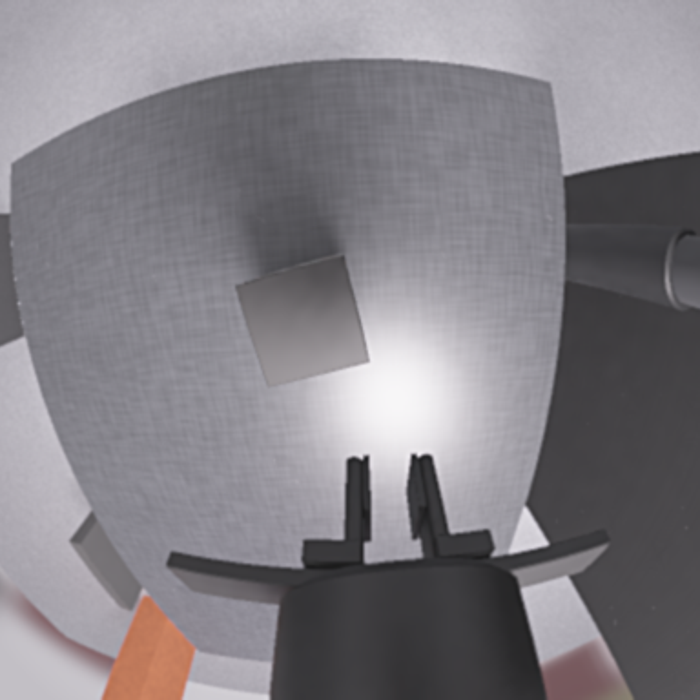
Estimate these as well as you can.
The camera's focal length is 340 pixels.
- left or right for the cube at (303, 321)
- That's left.
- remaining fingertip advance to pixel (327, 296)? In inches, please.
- Close to 3.6 inches.
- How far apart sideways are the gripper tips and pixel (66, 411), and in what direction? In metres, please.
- Best guess: 0.326 metres to the left.
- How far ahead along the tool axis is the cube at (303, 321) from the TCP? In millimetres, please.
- 89 millimetres from the fingertips.
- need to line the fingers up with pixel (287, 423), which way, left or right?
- Left, that's it.
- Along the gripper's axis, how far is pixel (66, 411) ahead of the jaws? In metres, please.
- 0.120 metres ahead.
